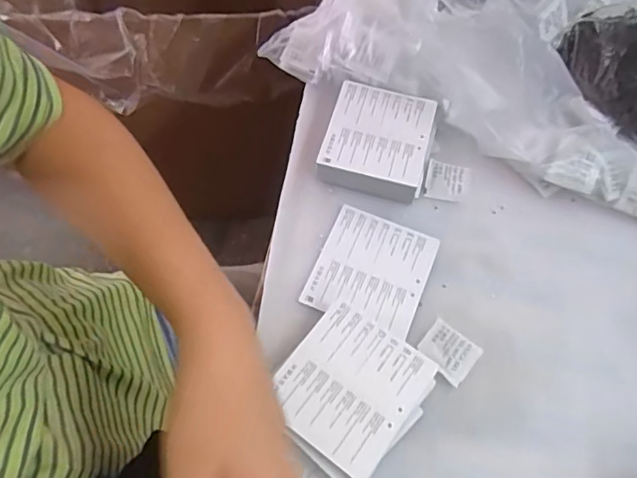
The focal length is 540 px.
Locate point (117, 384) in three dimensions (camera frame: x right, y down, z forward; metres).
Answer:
(-0.141, 0.102, 0.380)

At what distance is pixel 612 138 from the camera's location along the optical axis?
475 millimetres

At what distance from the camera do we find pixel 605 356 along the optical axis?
16.75 inches

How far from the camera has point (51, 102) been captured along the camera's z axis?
0.33 meters

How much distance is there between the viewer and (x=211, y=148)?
1.00 m

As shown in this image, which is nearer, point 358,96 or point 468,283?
point 468,283

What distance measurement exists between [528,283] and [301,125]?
251 millimetres

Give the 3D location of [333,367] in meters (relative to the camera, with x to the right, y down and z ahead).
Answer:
(0.011, 0.092, 0.389)

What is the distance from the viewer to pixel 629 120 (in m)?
0.49

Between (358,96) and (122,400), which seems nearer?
(122,400)

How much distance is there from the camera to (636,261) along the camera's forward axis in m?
0.47

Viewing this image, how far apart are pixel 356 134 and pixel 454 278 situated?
155mm

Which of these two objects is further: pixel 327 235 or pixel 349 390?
pixel 327 235

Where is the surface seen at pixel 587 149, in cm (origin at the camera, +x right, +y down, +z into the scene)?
(23.4, -7.8, 47.3)

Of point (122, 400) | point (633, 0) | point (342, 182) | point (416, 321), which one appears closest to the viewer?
point (122, 400)

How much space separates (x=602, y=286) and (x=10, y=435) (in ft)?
1.43

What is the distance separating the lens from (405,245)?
1.517ft

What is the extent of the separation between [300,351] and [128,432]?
0.13 meters

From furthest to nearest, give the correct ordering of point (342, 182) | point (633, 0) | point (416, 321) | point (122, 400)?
point (633, 0)
point (342, 182)
point (416, 321)
point (122, 400)

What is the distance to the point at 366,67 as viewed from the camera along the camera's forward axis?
1.650 feet

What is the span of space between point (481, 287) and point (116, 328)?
29.5 cm

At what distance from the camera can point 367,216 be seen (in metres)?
0.48

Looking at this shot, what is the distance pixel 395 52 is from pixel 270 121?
0.48 m
